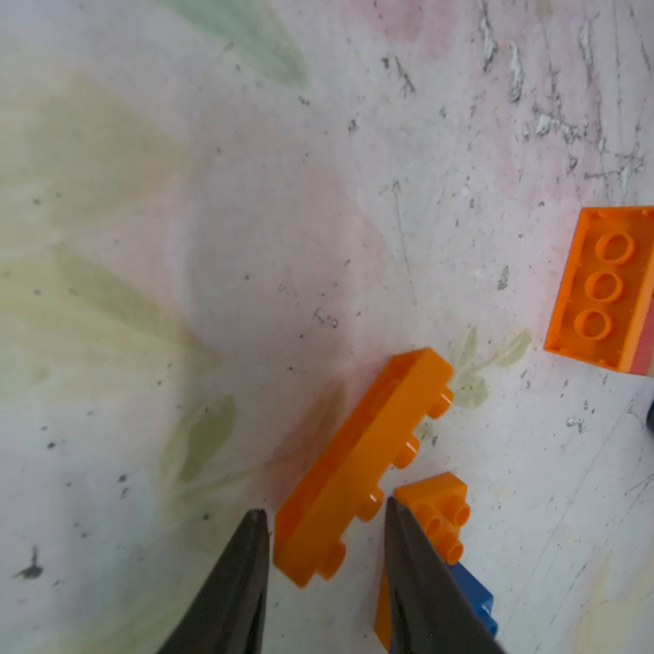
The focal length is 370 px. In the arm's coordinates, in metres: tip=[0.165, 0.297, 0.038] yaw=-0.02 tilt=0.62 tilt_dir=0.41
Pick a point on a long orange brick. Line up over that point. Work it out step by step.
Long orange brick: pixel (363, 452)
Spot straight below the gripper: (325, 529)
Offset right in the picture ≈ 0.011 m
Offset up in the picture ≈ 0.018 m
Picture right, in the arm's axes = (cos(yaw), sin(yaw)) = (cos(-0.02), sin(-0.02)) = (1.000, -0.020)
Picture up, in the arm's axes = (-sin(yaw), cos(yaw)) = (0.020, 1.000)
Move = offset right × picture right + offset up × picture up = 0.011 × (1.000, -0.020) + 0.018 × (0.020, 1.000) = (0.011, 0.018) m
Target = tip + move = (0.165, 0.297) + (0.011, 0.018) = (0.176, 0.315) m
Length of the move = √(0.011² + 0.018²) = 0.021 m
Lined up to begin with (within 0.02 m)? 0.021 ≥ 0.02, so no
